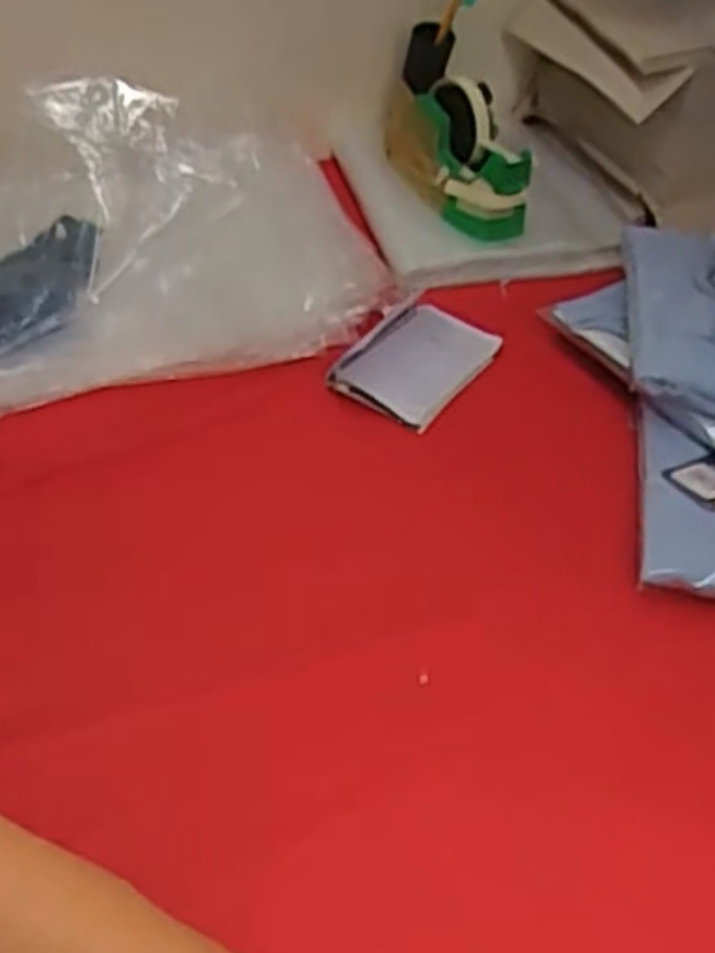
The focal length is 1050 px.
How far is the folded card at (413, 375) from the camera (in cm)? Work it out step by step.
Edges: (326, 381), (502, 340)
True size ≈ 14.9 cm
Size in the image = √((502 − 326)² + (381 − 340)²) = 181 px
Distance = focal length × true size ÷ size in the image = 1050 × 14.9 ÷ 181 = 86.4 cm
